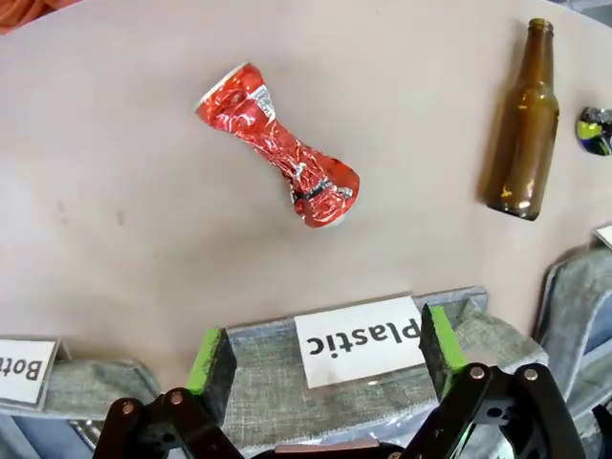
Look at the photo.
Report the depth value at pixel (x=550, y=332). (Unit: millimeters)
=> 325
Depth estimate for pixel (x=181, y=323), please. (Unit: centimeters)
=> 28.4
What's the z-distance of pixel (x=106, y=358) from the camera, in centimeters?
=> 28.2
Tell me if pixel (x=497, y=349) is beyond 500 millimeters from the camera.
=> No.
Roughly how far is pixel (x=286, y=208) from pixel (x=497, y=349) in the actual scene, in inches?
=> 8.2
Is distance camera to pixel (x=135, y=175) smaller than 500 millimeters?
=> Yes.
